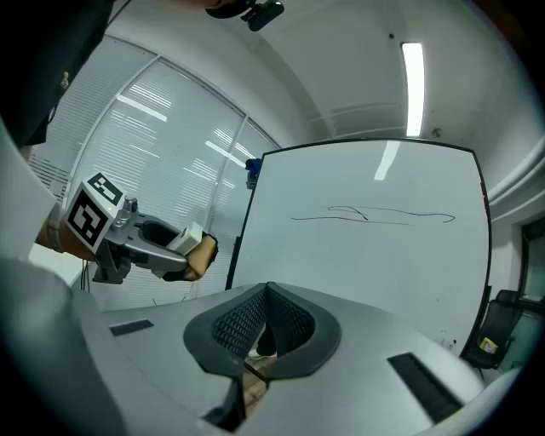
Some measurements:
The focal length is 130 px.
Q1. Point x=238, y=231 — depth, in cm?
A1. 126.0 cm

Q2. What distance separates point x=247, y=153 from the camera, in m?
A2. 1.247 m

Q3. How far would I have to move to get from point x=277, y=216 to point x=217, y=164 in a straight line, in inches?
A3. 31.4 in

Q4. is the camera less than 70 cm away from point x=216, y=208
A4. no

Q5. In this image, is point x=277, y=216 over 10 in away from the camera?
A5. yes

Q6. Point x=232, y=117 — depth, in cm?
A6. 104.9 cm

